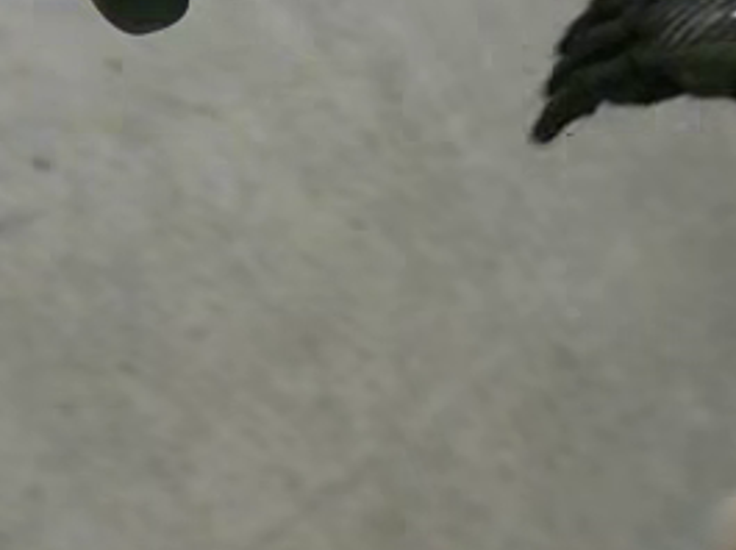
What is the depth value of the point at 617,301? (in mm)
About 1051 mm.
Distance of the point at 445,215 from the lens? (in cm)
97.0 cm, roughly.
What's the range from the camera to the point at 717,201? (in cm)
121.3 cm, roughly.
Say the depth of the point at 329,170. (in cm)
Depth: 92.0 cm.
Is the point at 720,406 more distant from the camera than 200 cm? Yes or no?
no
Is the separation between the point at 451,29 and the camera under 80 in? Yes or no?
yes
